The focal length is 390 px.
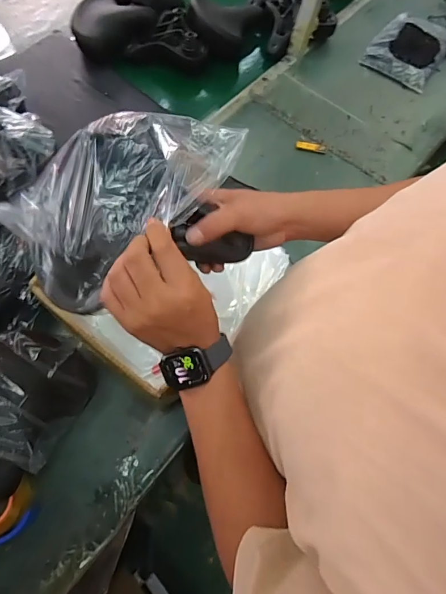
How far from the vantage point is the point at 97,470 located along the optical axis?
2.491 ft

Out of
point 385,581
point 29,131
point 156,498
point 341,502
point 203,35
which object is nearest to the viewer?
point 385,581

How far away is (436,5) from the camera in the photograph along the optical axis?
1298mm

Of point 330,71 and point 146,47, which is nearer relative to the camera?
point 146,47

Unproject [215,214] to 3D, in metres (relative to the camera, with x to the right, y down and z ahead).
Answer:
(-0.011, -0.098, 0.436)

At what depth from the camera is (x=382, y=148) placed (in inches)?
43.26

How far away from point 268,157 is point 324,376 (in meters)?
0.90

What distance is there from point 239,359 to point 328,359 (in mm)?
178

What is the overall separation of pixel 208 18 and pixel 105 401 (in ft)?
3.49

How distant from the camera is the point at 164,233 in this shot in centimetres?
36.2

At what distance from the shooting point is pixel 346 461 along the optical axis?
23.6cm

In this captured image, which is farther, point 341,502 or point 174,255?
point 174,255

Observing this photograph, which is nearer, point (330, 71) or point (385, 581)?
point (385, 581)

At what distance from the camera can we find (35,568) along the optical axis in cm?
69.3

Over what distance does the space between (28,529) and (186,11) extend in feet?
4.44

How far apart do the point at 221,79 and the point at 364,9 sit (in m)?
0.55

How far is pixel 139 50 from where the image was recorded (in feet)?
3.44

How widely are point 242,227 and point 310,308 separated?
148 millimetres

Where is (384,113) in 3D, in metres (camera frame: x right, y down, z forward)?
(0.465, -0.543, 1.136)

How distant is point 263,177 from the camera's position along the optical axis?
1031 millimetres

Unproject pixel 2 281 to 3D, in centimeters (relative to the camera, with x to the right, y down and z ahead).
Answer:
(-41.8, -3.2, 68.2)

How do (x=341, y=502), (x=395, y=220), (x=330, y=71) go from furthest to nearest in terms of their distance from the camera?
(x=330, y=71) → (x=395, y=220) → (x=341, y=502)

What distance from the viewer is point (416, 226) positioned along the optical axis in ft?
0.90
